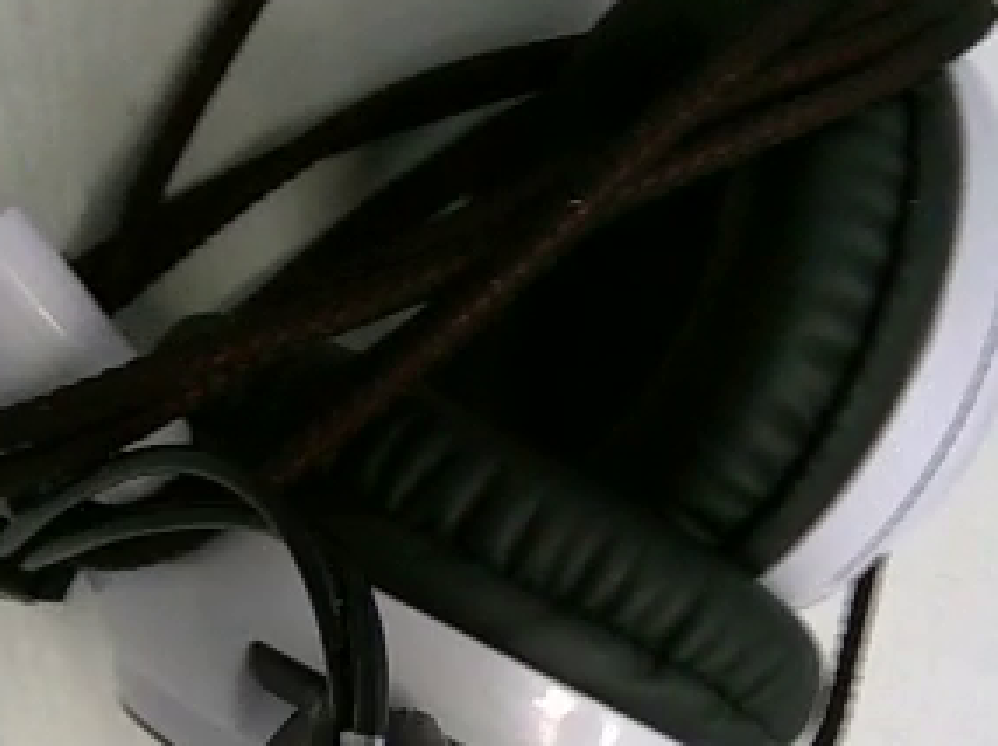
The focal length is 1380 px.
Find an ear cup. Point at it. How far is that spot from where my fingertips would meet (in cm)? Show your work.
Where the fingertips would meet: pixel (359, 737), depth ≈ 14.9 cm
Ear cup: pixel (491, 537), depth ≈ 14.4 cm
Forward = object depth - fingertip depth = 14.4 - 14.9 = -0.5 cm
Right of the fingertips ≈ 1.4 cm
Down from the fingertips ≈ -2.1 cm
Total distance = sqrt(forward^2 + right^2 + down^2) = sqrt((-0.5)^2 + 1.4^2 + (-2.1)^2) = 2.6 cm
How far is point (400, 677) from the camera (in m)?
0.145
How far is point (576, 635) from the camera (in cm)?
14.7
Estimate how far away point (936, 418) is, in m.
0.166
